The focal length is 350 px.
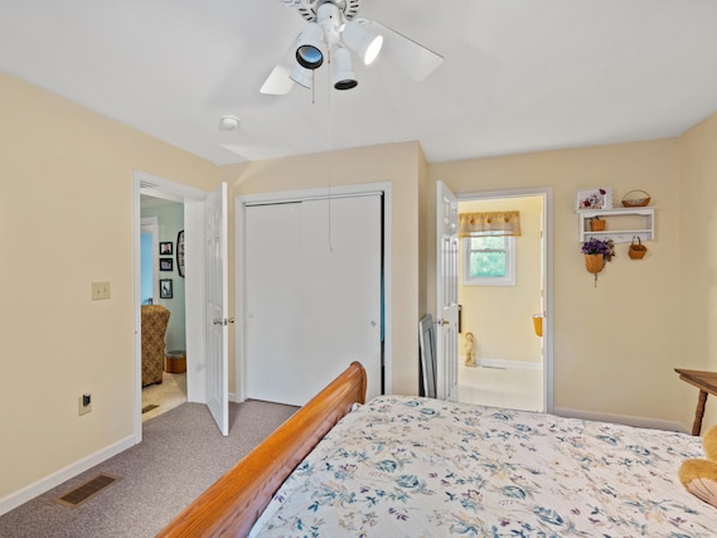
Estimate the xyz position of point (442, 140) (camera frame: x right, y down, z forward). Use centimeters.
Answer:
(68, -105, 286)

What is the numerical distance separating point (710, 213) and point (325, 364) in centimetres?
307

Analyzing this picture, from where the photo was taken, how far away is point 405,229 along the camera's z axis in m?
2.90

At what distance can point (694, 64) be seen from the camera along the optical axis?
6.16 feet

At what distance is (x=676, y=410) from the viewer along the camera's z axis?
2.89m

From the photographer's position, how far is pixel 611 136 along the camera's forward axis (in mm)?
2849

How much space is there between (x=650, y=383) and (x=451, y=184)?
7.67ft

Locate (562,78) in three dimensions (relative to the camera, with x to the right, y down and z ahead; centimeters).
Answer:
(113, -106, 199)

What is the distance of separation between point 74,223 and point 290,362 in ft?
6.67

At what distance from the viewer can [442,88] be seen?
81.1 inches

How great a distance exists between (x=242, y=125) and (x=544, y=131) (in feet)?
7.49

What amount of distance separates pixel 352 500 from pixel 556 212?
3.00 m

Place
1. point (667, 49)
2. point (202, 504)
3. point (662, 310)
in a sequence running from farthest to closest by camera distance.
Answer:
point (662, 310) > point (667, 49) > point (202, 504)

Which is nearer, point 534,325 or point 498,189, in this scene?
point 498,189

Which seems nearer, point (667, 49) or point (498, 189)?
point (667, 49)

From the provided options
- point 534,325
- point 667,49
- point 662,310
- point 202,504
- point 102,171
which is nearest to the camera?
point 202,504

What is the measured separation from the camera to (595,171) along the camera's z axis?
10.0 ft

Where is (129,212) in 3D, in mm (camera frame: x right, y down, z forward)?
(-1709, -421, 2497)

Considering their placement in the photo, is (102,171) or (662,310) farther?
(662,310)

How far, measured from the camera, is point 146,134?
2631mm

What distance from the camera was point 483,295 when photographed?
5.21 meters

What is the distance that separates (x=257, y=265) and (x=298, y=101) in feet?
5.68

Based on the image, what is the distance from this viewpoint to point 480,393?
389 cm
